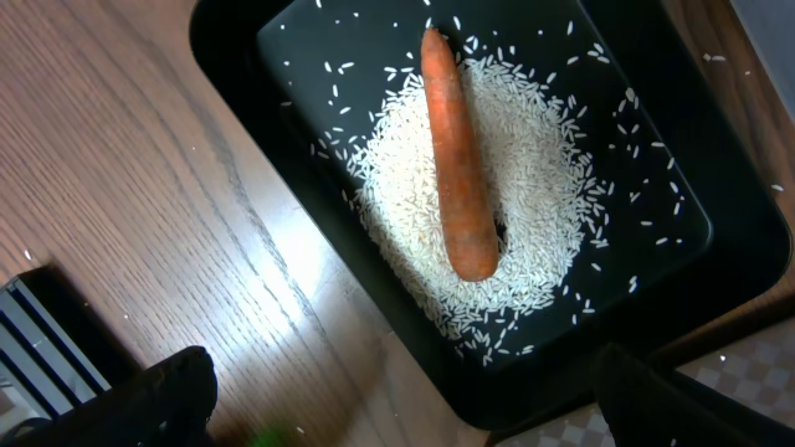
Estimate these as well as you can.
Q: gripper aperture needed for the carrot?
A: 23 mm
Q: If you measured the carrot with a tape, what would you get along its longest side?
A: 131 mm
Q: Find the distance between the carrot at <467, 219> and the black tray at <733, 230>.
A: 145 mm
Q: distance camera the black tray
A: 215 mm
